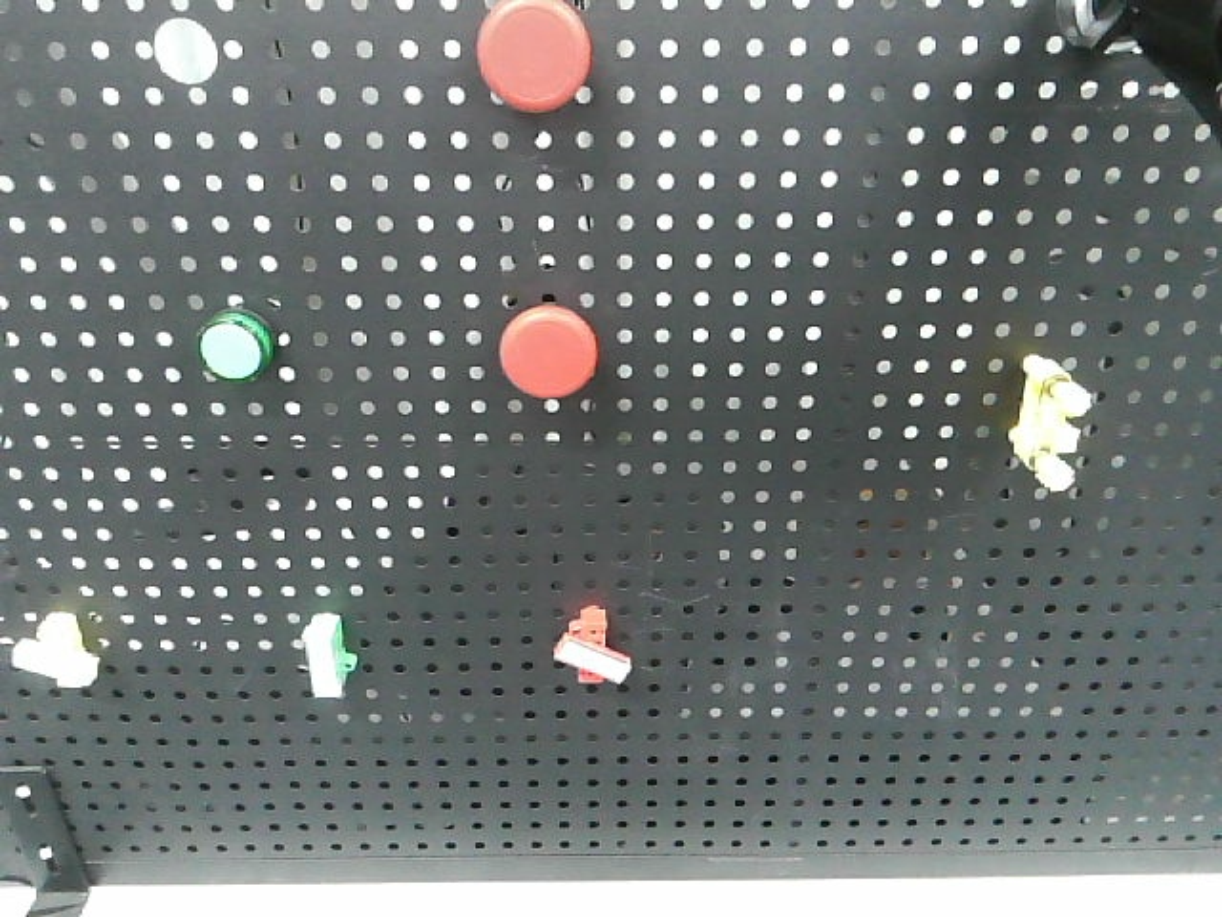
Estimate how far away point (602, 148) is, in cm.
36.0
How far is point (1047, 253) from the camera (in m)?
0.38
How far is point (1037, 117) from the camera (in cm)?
36.1
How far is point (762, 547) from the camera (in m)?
0.44
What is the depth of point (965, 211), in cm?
37.4
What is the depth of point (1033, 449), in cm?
39.4
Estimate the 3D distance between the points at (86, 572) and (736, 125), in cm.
35.5
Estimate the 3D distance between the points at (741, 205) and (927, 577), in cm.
20.2
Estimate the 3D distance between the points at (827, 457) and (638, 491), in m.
0.09
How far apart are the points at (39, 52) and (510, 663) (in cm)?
32.1
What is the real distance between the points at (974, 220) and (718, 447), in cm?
13.9
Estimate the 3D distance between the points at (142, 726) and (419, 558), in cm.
18.6
